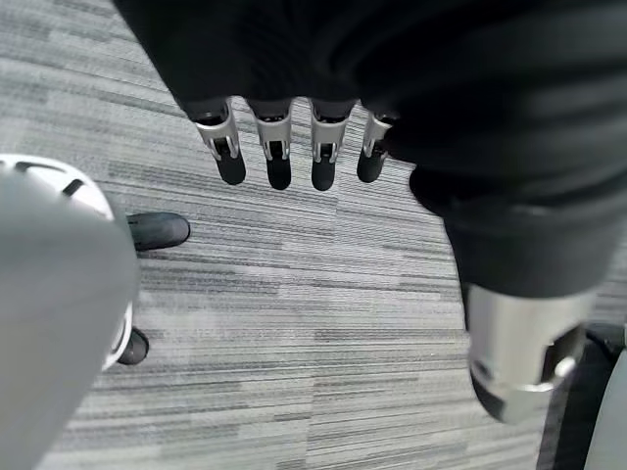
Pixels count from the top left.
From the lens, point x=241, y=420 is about 63 cm away.
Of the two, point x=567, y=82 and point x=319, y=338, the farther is point x=319, y=338.
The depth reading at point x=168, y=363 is 57 cm.
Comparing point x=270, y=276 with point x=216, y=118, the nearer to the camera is point x=216, y=118.
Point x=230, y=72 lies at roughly 7 cm from the camera.
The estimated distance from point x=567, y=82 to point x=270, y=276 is 60 cm.
